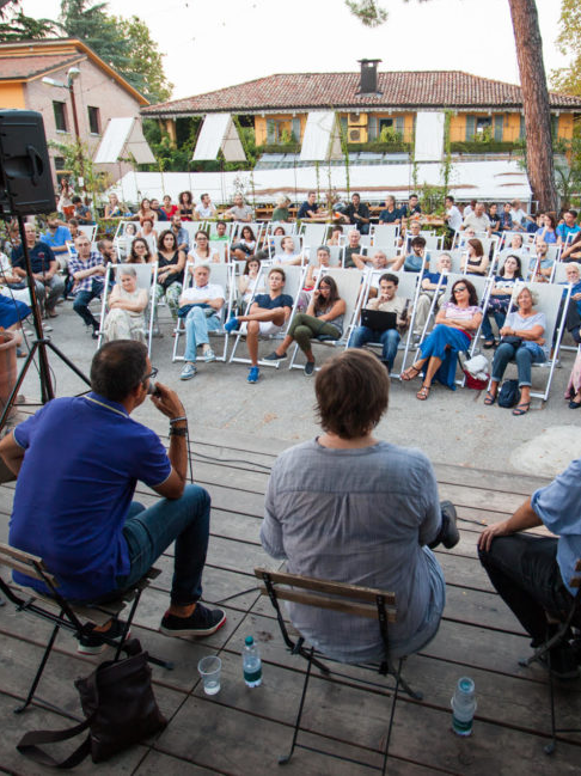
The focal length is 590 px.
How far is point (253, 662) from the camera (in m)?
2.02
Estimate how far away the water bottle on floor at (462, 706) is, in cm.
182.0
